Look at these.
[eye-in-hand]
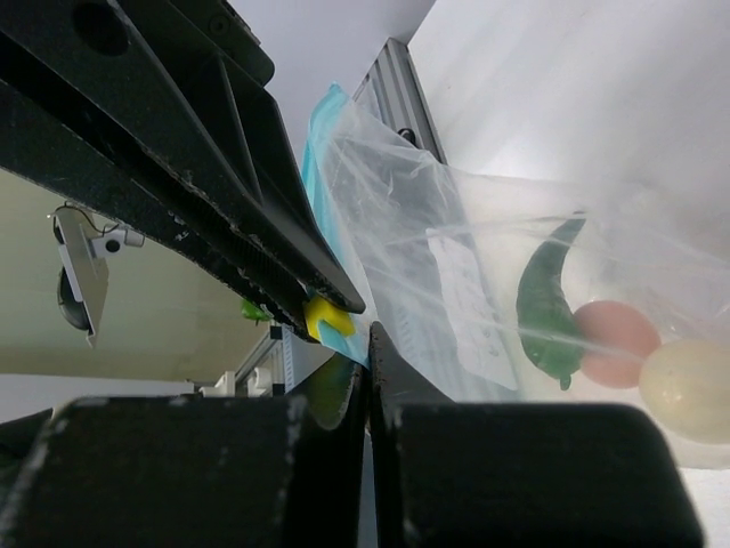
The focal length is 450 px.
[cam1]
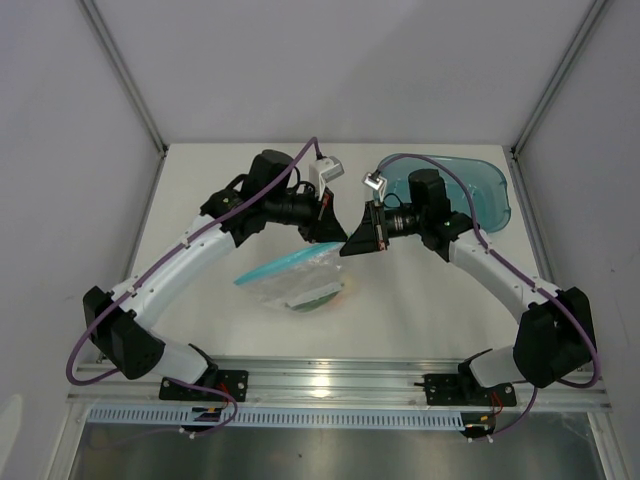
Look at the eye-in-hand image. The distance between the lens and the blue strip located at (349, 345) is 11.8 centimetres.
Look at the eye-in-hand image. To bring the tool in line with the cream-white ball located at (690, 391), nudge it right.
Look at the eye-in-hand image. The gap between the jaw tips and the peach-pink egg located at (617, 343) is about 25.8 centimetres.
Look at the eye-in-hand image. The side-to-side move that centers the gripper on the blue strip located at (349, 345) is 0.4 centimetres to the left.
